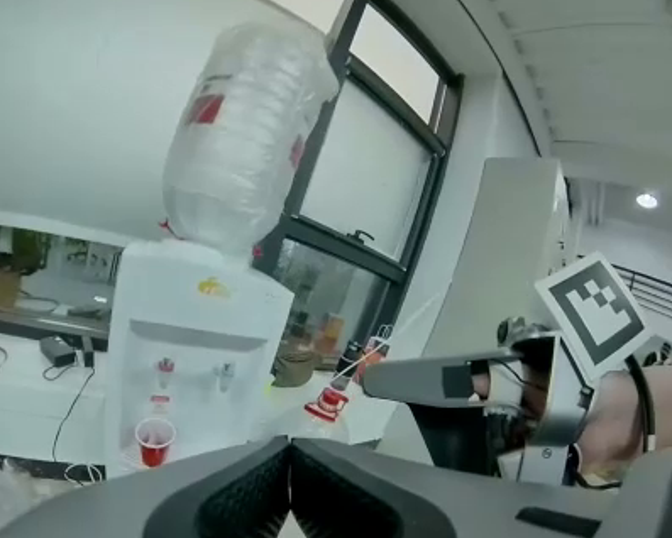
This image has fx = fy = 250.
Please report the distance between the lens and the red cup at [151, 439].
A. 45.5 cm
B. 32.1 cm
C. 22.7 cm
B
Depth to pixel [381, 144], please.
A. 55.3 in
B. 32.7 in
A
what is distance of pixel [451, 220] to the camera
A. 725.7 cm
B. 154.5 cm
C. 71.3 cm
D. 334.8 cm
B
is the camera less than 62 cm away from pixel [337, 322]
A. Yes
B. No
B
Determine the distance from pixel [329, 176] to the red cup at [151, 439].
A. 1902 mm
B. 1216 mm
B
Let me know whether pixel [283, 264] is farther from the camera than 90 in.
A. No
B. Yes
A
